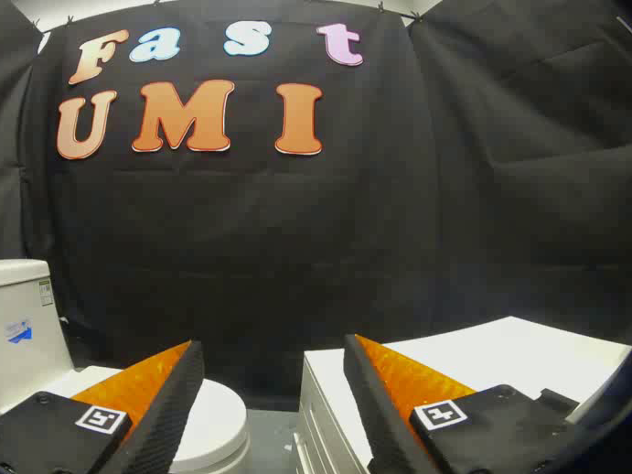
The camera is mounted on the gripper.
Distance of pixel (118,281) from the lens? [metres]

1.028

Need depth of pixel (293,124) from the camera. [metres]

1.088

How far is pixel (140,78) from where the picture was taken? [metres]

0.964

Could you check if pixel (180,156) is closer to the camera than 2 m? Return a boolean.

true

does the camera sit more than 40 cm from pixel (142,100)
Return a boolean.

true

